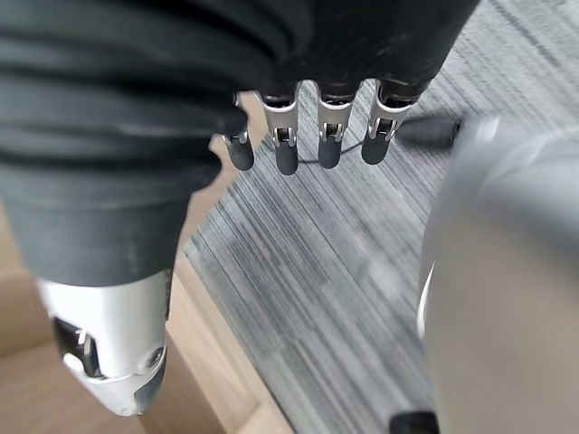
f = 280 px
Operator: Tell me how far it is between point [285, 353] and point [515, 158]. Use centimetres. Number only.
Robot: 59.2
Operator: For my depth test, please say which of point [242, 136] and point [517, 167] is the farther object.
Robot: point [517, 167]
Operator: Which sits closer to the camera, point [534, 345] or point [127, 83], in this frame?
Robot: point [127, 83]
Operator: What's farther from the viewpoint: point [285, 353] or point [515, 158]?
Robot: point [285, 353]
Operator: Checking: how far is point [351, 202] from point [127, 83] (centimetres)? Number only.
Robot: 59.0
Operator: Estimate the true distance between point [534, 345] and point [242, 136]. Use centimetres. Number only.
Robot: 19.3
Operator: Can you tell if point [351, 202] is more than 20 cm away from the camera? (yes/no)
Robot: yes
